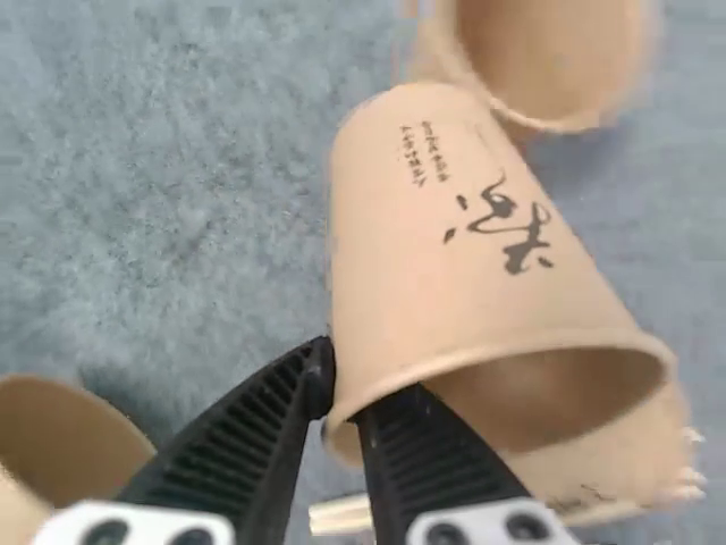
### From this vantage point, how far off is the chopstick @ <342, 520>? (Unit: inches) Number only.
8.6

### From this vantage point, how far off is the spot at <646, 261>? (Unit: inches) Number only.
10.0

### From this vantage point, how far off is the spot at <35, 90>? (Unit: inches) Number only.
8.2

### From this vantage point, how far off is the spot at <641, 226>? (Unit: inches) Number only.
10.0

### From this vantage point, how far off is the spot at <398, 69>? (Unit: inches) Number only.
9.4

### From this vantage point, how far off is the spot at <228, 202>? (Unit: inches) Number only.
8.7

